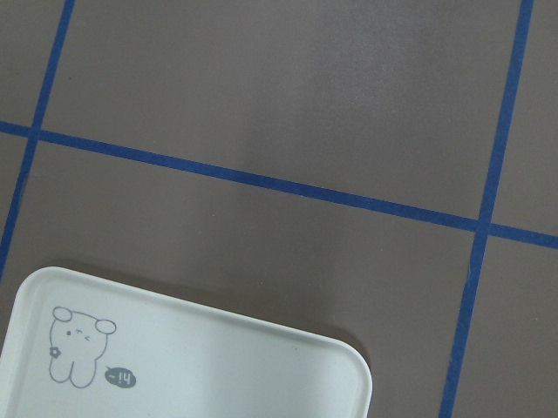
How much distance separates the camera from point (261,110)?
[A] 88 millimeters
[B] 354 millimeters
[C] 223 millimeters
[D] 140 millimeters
[B] 354 millimeters
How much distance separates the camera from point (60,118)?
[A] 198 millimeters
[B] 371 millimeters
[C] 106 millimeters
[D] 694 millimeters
[B] 371 millimeters
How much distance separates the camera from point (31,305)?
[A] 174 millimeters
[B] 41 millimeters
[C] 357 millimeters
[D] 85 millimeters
[C] 357 millimeters
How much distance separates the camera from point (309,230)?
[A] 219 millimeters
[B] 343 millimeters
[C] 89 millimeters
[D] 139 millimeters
[B] 343 millimeters
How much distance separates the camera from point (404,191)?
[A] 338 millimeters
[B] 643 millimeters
[A] 338 millimeters
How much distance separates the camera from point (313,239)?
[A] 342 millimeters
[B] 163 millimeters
[A] 342 millimeters
